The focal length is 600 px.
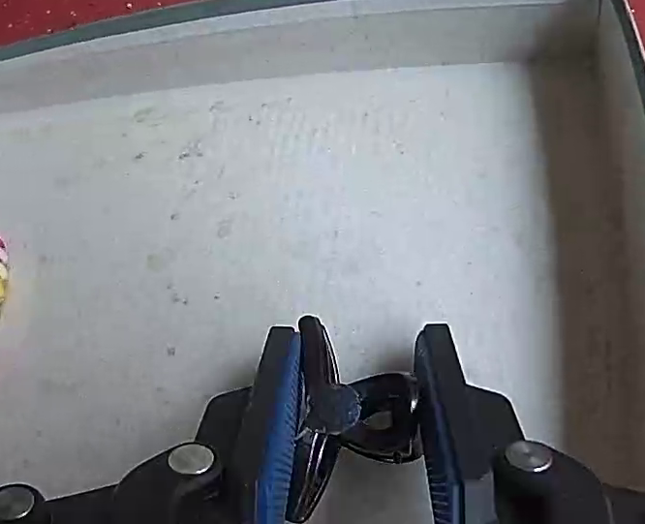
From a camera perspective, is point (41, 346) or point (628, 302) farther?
point (41, 346)

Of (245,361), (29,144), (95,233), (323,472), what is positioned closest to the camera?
(323,472)

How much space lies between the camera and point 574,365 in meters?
0.12

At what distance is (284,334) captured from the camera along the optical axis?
0.375 feet

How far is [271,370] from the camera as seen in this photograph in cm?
10.1

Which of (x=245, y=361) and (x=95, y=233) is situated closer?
(x=245, y=361)

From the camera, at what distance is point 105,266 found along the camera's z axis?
6.76 inches

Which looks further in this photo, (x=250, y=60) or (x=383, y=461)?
(x=250, y=60)

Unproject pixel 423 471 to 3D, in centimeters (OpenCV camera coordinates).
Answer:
(2.1, 4.6, 12.3)

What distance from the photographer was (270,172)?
0.558 feet

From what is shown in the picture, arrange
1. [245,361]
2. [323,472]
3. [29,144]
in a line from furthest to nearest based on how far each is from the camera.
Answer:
[29,144] > [245,361] > [323,472]

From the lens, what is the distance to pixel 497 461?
0.247 feet

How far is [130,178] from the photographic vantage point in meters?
0.19

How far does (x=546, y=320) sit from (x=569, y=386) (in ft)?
0.06

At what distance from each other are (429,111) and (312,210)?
4.4 cm

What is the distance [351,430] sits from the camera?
11.4 centimetres

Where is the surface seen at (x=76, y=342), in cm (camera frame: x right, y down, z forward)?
(-7.1, 2.4, 16.2)

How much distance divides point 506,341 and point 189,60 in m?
0.13

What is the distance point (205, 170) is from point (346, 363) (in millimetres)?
76

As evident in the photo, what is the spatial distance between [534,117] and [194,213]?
0.10 meters

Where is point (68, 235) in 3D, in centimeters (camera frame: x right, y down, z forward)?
(-8.3, -0.7, 18.2)

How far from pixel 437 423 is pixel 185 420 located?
0.08 m

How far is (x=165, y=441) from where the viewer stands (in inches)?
5.57
